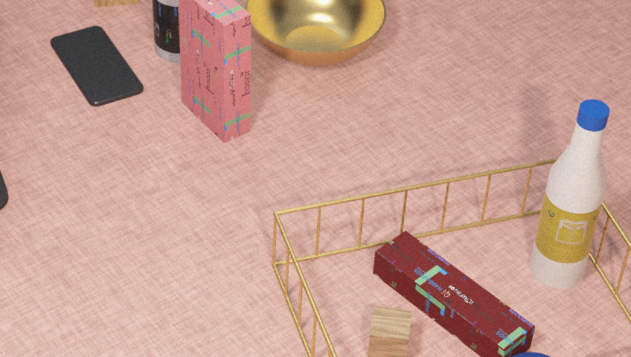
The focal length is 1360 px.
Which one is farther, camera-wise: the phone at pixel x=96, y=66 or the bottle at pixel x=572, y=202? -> It would be the phone.
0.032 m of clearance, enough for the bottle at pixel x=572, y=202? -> No
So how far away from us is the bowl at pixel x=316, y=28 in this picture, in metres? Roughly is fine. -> Estimated at 1.8 m.
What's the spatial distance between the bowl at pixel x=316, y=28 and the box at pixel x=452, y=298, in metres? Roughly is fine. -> 0.5 m or so.
